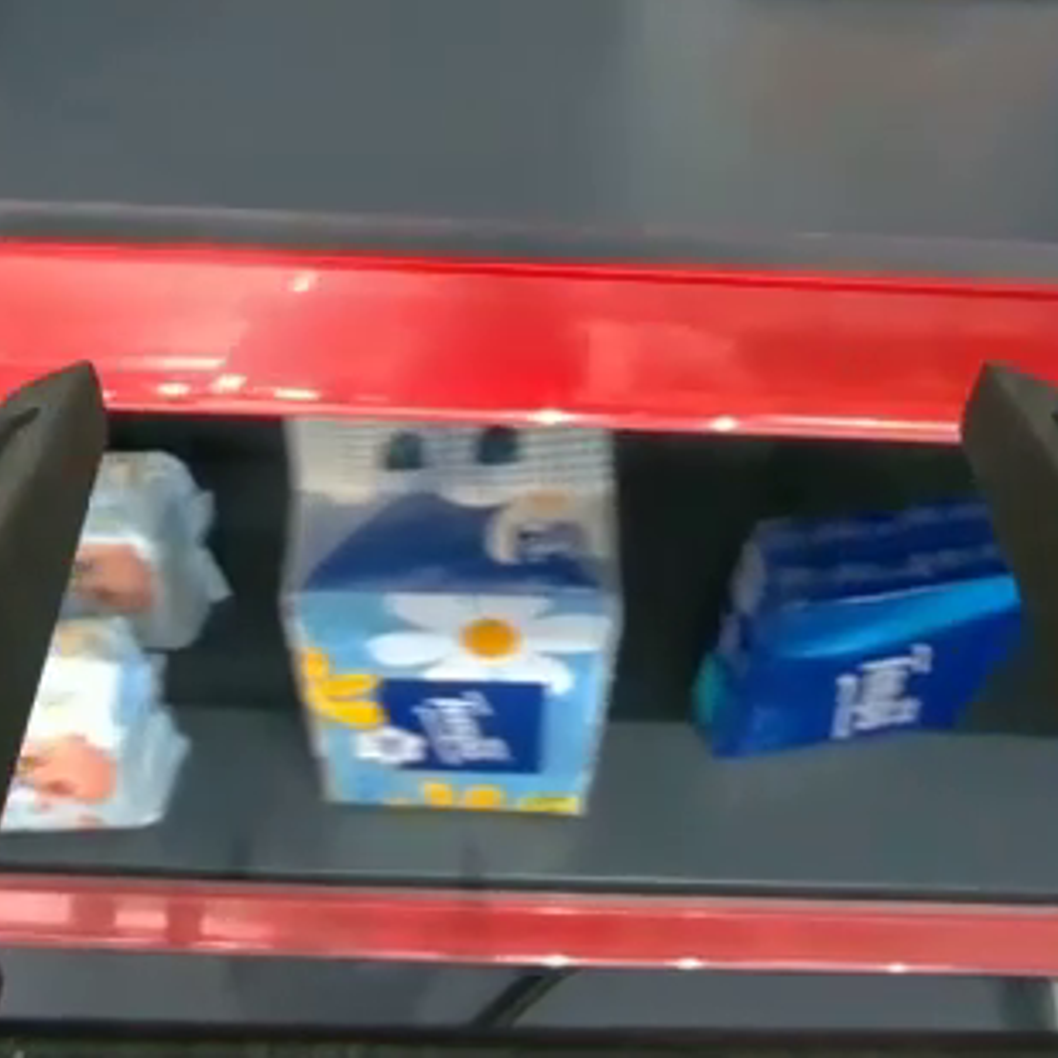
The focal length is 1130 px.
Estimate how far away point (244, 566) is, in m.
0.70
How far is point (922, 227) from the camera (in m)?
0.26
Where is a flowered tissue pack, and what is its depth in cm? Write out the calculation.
Pixel: (457, 556)
Opposite edges: (285, 614), (617, 621)
Size in pixels = √((617 − 285)² + (621 − 614)²) = 332 px
Physical size ≈ 13.7 cm
Depth = focal length × physical size ÷ size in pixels = 1130 × 13.7 ÷ 332 = 46.6 cm
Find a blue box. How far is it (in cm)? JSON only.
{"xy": [874, 614], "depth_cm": 52.7}
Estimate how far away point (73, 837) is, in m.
0.59
